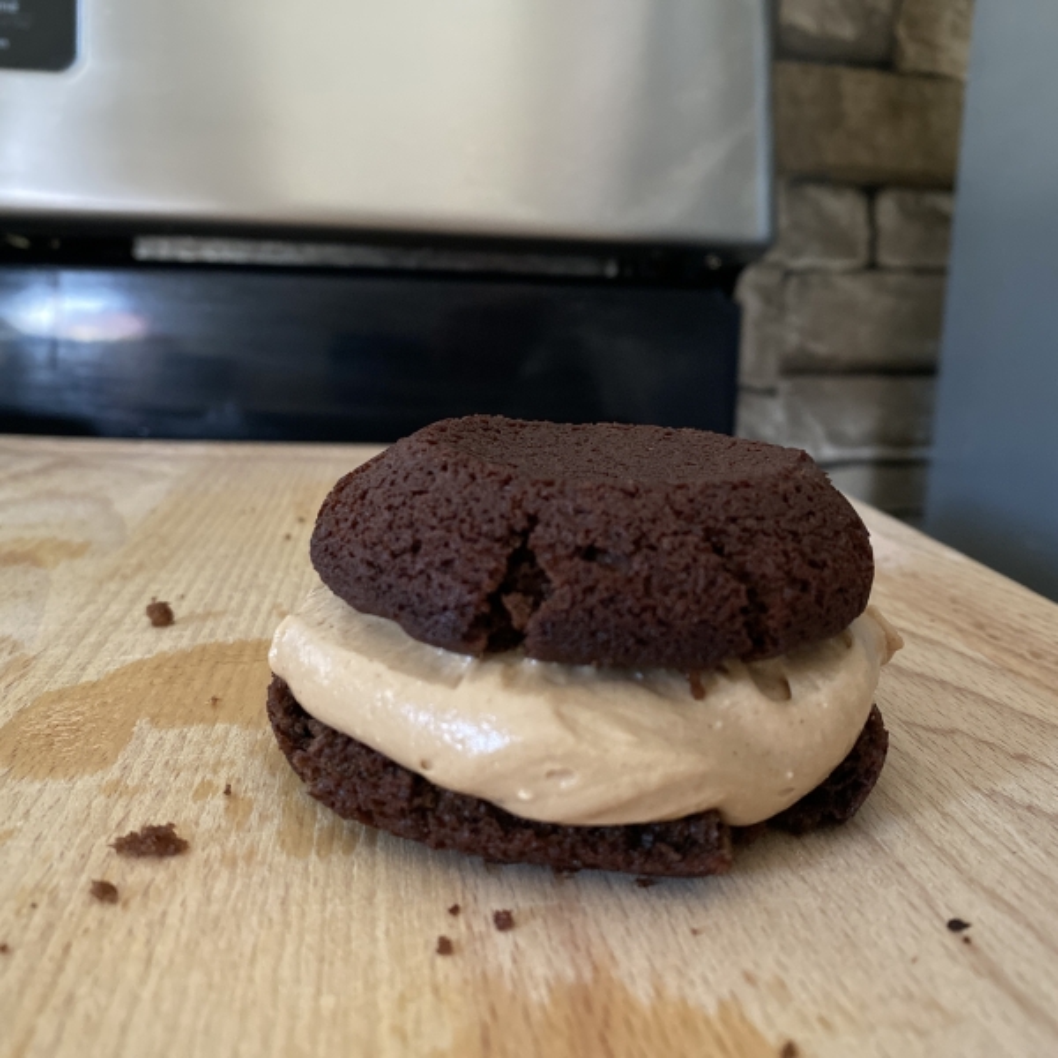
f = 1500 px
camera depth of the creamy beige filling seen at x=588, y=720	172 mm
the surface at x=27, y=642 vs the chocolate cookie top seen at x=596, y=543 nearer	the chocolate cookie top seen at x=596, y=543
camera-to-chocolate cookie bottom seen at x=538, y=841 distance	175 mm
